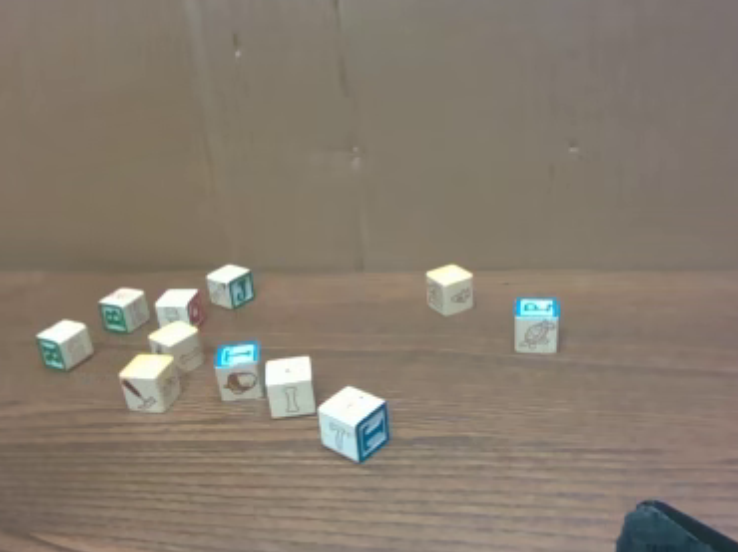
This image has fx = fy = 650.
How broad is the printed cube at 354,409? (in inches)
1.8 in
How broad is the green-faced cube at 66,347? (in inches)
1.7 in
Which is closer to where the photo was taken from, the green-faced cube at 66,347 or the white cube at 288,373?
the white cube
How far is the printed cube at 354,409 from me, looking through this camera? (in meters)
0.390 m
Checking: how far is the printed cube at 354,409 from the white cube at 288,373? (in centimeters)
6.5 cm
